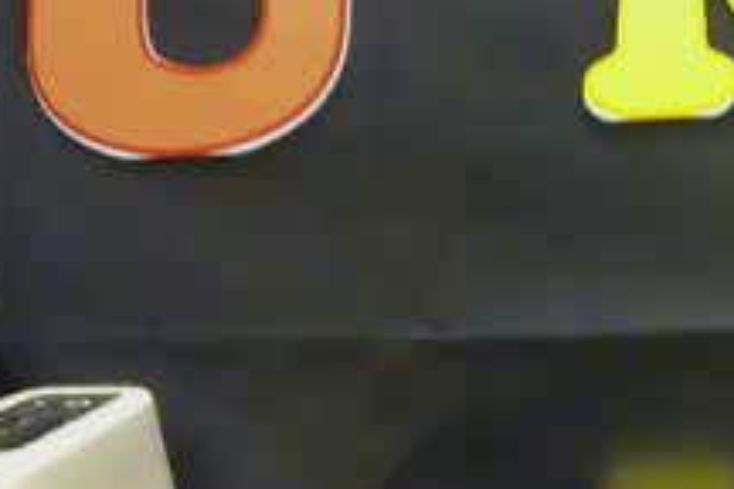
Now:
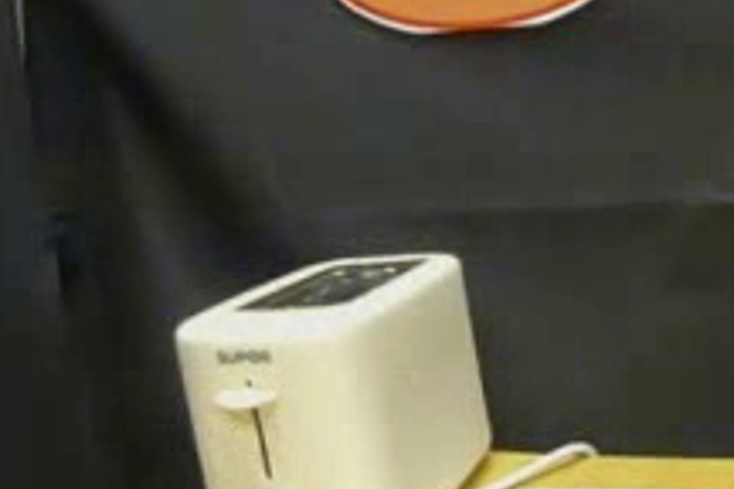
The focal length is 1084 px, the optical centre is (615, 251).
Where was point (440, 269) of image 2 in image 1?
[130, 405]
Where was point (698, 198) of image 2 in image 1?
[395, 327]
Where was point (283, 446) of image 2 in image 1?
out of view
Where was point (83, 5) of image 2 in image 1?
out of view
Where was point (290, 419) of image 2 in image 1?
out of view
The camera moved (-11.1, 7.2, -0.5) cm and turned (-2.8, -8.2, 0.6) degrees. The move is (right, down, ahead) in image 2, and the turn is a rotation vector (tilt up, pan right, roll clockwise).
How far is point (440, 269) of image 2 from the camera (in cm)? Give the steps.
Match in image 1: (130, 405)
Lens distortion: too large to triangulate
Depth: about 71.8 cm
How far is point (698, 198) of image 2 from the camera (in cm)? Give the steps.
Match in image 1: (395, 327)
Lens distortion: too large to triangulate
Depth: about 81.6 cm
